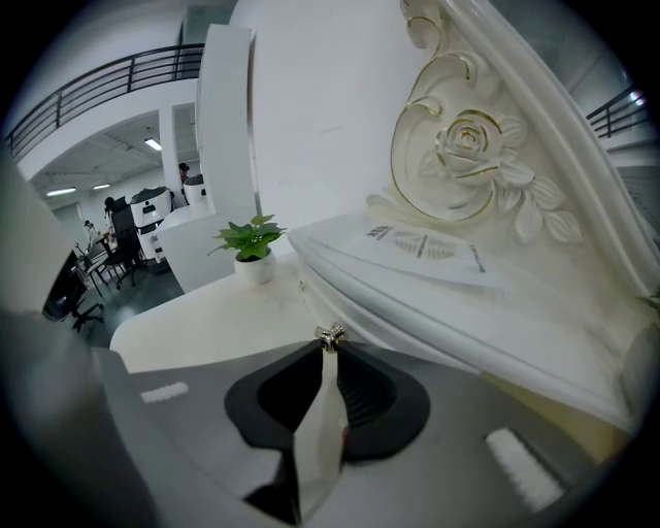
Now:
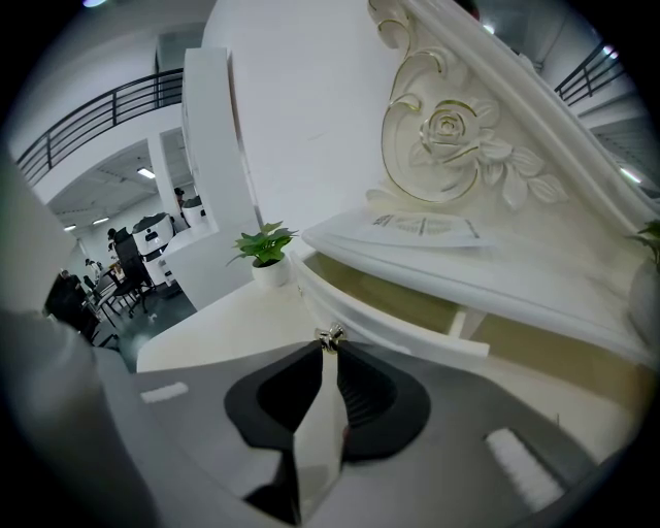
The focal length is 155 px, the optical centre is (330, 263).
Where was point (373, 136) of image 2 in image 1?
[385, 138]
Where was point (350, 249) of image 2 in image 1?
[334, 262]
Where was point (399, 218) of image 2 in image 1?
[398, 231]
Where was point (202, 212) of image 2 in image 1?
[203, 192]
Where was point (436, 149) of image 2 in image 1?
[451, 161]
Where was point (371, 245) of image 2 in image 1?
[360, 263]
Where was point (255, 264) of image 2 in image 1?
[237, 258]
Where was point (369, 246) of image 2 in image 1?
[357, 264]
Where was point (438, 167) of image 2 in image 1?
[450, 182]
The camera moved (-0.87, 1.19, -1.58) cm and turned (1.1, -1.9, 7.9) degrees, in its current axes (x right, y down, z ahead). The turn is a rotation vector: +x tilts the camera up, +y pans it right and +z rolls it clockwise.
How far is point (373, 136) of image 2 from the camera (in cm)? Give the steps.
In image 1: (385, 138)
Lens distortion: too large to triangulate
Estimated depth ≈ 23.4 cm
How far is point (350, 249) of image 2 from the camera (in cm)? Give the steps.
In image 1: (334, 262)
Lens distortion: small
With the camera's turn undone = (334, 262) rotated by (-1.1, 1.9, -7.9) degrees = (339, 264)
Disparity in y = 264 − 249 = 15 px
Pixels from centre = 264 − 263 = 1 px
Depth = (focal length × move down − pixels from centre × move ahead) ÷ disparity = (155 × 1.19 − 1 × (-1.58)) ÷ 15 = (184.45 − (-1.58)) ÷ 15 = 186.03 ÷ 15 = 12.4 cm
